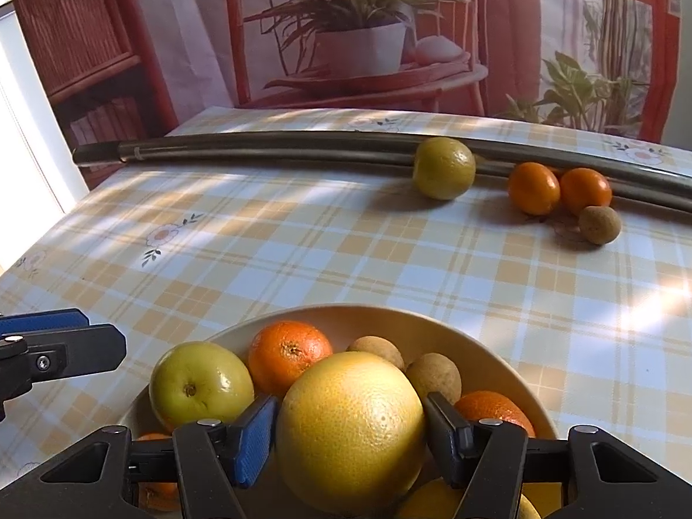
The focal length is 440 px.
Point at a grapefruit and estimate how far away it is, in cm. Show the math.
Position in the image: (349, 422)
Edges: (276, 434), (424, 434)
Size in the image = 424 - 276 = 148 px
Physical size ≈ 4.3 cm
Depth = focal length · physical size / size in the image = 440 · 4.3 / 148 = 12.8 cm
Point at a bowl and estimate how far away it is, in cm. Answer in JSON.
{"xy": [463, 351], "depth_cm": 19.0}
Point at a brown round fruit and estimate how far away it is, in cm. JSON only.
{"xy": [430, 372], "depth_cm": 18.3}
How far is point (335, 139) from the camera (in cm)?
36.8
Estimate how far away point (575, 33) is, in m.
0.628
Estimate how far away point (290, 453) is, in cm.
11.9
